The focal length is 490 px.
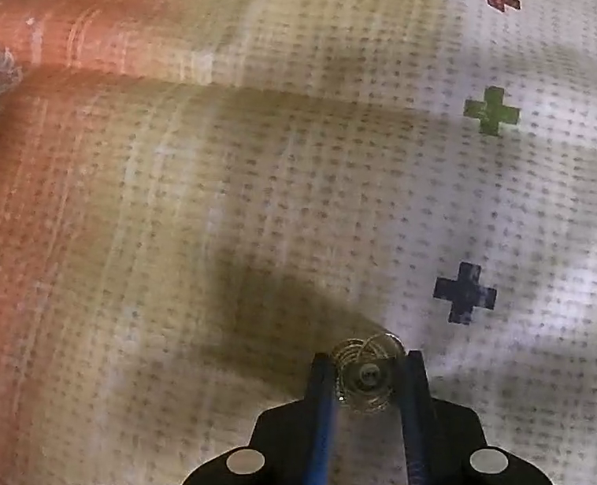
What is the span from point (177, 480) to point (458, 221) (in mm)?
101

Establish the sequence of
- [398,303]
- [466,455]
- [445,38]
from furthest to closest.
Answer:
[445,38], [398,303], [466,455]

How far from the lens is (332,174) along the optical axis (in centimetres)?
13.2

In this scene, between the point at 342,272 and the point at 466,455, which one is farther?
the point at 342,272

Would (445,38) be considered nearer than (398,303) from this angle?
No

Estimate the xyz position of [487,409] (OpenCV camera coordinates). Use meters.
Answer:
(0.046, 0.042, 0.108)

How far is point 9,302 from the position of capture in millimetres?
132

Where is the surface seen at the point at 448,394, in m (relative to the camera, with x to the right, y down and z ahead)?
(0.036, 0.038, 0.111)

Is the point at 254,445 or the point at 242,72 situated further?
the point at 242,72

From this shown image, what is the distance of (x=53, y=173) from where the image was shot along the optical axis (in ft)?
0.470

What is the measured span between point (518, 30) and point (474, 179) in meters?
0.065

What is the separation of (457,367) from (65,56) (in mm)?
170

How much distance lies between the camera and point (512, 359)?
111 millimetres

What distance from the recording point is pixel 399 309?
0.119m

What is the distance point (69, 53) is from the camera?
0.160 meters

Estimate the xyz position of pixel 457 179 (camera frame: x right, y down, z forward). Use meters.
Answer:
(0.043, -0.018, 0.127)

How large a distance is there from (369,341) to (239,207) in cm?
5.0

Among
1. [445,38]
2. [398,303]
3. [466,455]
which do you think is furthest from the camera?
[445,38]

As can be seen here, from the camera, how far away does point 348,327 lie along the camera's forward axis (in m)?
0.120

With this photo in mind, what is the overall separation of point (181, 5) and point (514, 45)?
4.67 inches

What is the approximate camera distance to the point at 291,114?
0.140m

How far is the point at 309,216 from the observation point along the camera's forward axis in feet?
0.424

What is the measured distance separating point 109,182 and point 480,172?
4.29 inches
